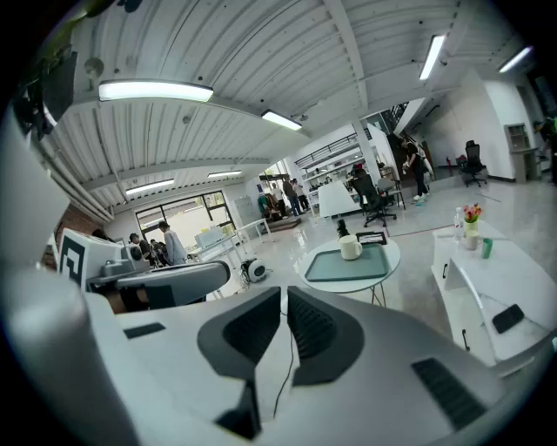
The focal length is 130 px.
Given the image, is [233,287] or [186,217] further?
[186,217]

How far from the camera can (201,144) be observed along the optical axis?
2.430 m

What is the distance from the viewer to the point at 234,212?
512.9cm

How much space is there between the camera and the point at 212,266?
11.1 centimetres

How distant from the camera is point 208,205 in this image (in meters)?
4.788

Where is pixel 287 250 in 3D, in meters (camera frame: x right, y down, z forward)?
(0.132, 0.620, 2.868)

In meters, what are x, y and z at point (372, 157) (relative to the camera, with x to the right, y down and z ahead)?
(2.365, -1.709, 2.846)

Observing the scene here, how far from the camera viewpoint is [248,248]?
392.6 centimetres

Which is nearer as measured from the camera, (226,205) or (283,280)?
(283,280)

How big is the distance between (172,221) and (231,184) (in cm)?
267.5

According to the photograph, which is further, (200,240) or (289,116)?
(289,116)

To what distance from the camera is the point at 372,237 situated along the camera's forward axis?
0.620 metres

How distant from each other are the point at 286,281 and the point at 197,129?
307.8cm

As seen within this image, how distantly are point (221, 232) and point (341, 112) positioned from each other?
429.8 centimetres

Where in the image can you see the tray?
(344, 267)

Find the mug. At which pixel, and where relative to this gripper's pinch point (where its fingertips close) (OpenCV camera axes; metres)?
[350,248], offset (0.306, 0.062, 0.425)

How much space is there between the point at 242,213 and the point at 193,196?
2.028 meters

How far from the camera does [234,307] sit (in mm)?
56

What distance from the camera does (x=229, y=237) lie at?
7.732 ft
